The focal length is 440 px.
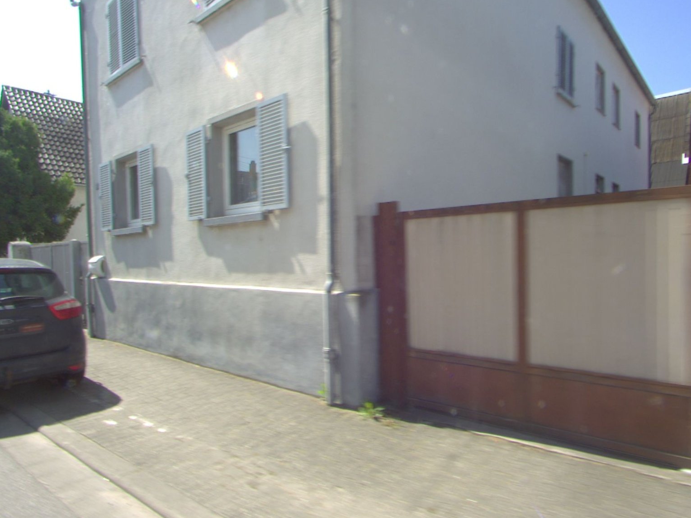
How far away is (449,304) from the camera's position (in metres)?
3.96

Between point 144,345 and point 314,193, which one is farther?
point 144,345

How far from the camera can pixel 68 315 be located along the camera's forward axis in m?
5.41

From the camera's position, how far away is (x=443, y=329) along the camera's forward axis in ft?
13.1

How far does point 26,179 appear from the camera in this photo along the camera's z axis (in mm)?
15701

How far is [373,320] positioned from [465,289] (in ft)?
3.23

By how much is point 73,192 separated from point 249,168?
48.5 ft

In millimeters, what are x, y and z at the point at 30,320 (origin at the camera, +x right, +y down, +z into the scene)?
(-3407, 642, 5070)

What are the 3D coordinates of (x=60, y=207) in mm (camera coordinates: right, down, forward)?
(-10250, -1796, 16858)

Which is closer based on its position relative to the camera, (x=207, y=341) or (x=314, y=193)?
(x=314, y=193)

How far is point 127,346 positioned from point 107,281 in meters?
1.39

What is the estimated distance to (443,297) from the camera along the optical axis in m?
3.98

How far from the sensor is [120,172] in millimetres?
8306

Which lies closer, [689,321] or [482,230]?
[689,321]

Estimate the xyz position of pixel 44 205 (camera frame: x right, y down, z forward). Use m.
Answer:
(-10.20, -1.73, 15.87)

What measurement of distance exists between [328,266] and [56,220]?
655 inches

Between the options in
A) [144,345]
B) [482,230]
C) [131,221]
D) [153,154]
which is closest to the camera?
[482,230]

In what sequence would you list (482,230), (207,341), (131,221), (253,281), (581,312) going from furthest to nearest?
(131,221)
(207,341)
(253,281)
(482,230)
(581,312)

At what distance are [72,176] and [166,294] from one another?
13.7 meters

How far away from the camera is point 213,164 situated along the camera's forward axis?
19.8ft

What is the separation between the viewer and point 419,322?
13.7 ft

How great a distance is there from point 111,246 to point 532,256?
7.82m

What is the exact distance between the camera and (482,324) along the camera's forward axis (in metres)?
3.74
